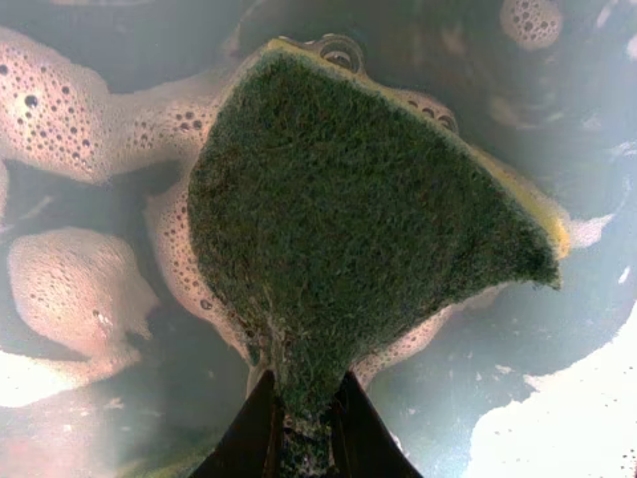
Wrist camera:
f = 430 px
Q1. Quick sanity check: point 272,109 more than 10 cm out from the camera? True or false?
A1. false

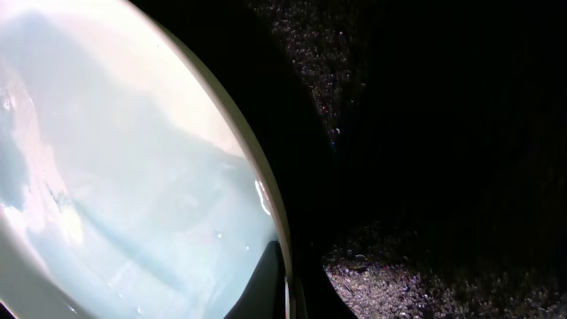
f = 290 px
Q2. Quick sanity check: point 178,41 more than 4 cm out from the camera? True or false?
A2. true

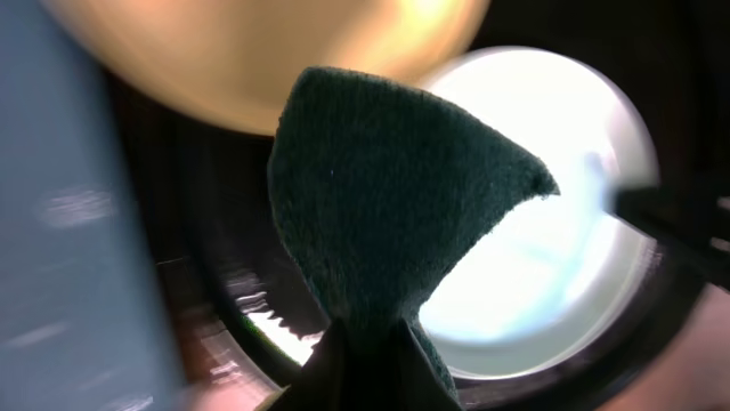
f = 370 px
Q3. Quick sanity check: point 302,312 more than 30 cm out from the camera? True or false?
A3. false

